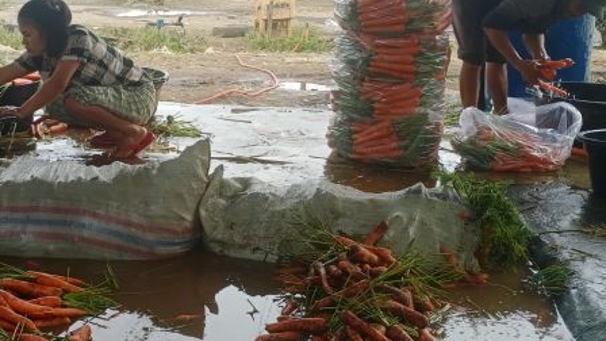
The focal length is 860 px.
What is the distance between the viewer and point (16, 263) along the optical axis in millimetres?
4129

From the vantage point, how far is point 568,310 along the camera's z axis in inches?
155

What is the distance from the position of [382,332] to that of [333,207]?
0.94 metres

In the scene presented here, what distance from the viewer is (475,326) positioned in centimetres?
376

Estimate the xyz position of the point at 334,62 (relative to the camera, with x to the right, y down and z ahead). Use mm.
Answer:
(216, -748, 6090)

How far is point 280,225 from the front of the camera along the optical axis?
13.9ft

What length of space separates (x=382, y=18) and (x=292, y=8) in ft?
25.8

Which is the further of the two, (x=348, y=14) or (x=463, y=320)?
(x=348, y=14)

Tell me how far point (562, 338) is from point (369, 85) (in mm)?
2580

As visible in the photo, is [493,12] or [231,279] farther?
[493,12]

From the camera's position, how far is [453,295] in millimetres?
4072

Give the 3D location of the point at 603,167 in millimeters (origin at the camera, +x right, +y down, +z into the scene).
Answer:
(1770, -18, 5352)

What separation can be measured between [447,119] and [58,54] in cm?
354

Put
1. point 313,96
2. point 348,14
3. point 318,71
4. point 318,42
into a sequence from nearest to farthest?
point 348,14, point 313,96, point 318,71, point 318,42

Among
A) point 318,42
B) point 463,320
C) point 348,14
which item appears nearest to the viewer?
point 463,320

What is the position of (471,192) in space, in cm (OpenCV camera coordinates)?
(84, 11, 446)

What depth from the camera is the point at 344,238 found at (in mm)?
4093

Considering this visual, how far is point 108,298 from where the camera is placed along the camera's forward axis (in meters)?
3.75

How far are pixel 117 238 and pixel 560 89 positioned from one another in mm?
3812

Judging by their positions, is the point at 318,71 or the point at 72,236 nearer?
the point at 72,236

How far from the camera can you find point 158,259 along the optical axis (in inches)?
167

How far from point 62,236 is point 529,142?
3322 mm

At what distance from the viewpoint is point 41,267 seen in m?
4.10
